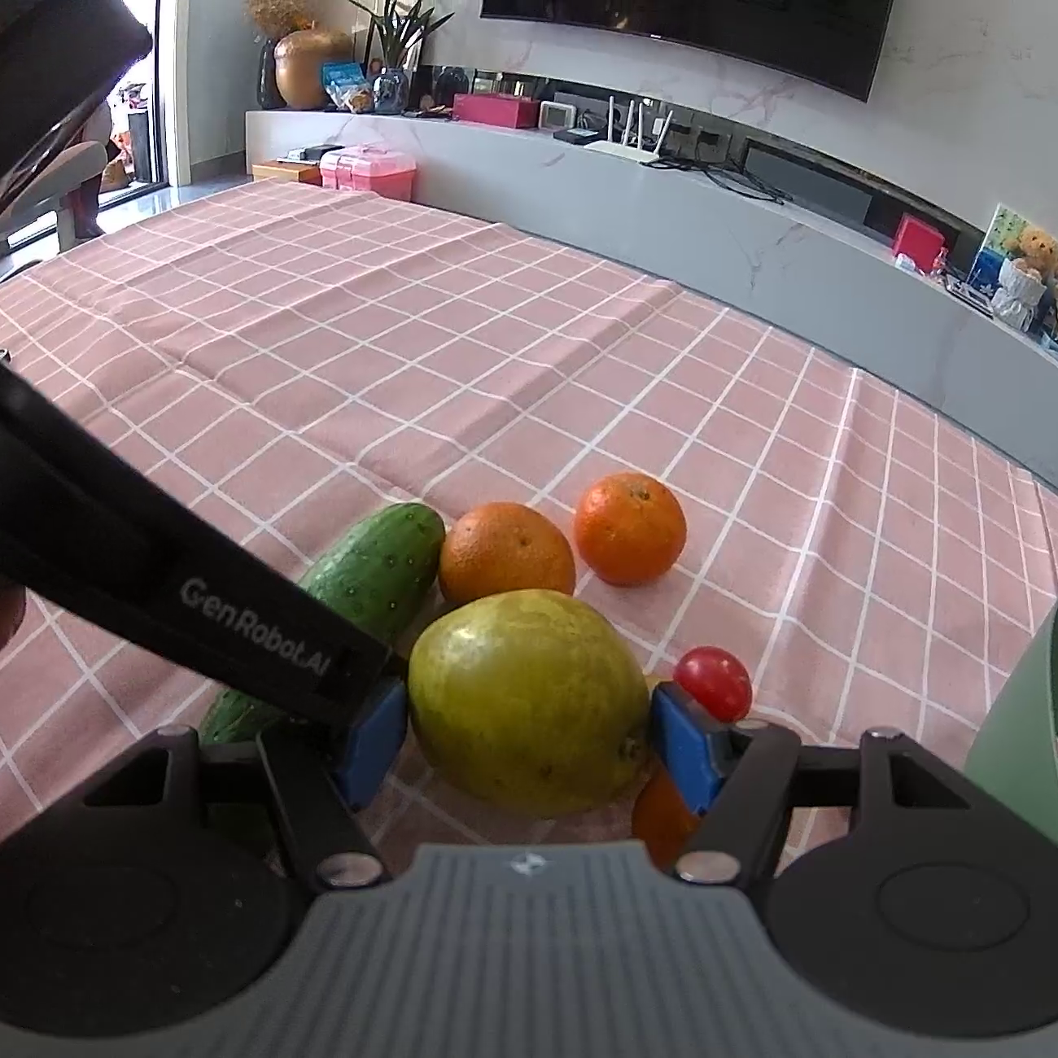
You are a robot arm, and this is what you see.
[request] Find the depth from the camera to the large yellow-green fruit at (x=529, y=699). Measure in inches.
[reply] 5 inches
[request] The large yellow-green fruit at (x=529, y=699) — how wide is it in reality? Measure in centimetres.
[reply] 5 centimetres
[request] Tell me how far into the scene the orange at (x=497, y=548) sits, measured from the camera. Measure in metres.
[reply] 0.19 metres
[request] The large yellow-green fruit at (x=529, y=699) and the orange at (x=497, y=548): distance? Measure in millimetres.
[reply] 79 millimetres
